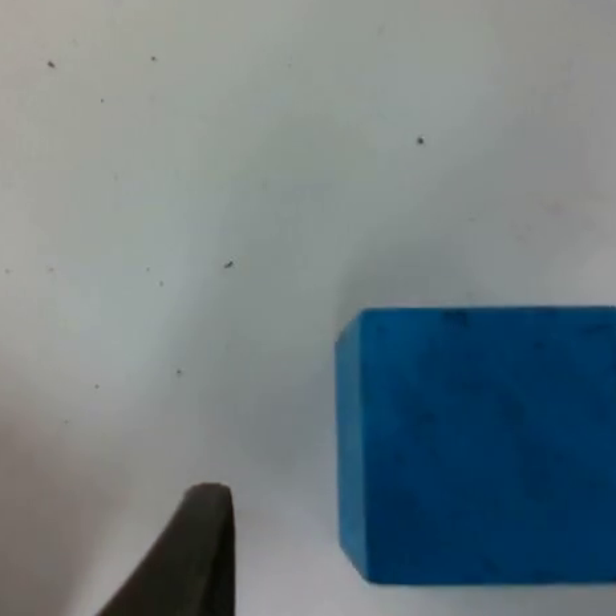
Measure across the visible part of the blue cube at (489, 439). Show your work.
Physical size ~ 4.9 cm
Endpoints: (488, 308), (492, 584)
Apparent size = sqrt((492 - 488)**2 + (584 - 308)**2) = 276 px
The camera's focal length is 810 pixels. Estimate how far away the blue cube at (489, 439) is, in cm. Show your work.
Distance = focal length * physical size / apparent size = 810 * 4.9 / 276 = 14.4 cm
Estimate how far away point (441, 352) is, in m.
0.149
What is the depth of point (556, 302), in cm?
20.2
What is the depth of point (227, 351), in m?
0.196
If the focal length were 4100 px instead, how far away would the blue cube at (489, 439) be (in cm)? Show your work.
Distance = focal length * physical size / apparent size = 4100 * 4.9 / 276 = 72.8 cm
